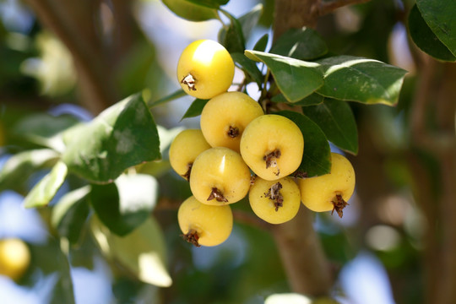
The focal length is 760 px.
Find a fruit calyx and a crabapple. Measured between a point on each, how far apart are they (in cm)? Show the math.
Fruit calyx: pixel (275, 195), depth: about 29.7 cm
Crabapple: pixel (329, 187), depth: about 30.4 cm
Gap across the image: about 2.2 cm
Depth gap = 30.4 - 29.7 = 0.7 cm
Straight-line distance = sqrt(gap across the image^2 + depth gap^2) = sqrt(2.2^2 + 0.7^2) = 2.3 cm
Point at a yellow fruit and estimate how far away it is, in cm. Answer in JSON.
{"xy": [272, 146], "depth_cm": 28.5}
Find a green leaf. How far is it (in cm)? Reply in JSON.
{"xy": [112, 142], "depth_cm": 32.9}
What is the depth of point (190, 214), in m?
0.316
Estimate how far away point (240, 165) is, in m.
0.300
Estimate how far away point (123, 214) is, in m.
0.383
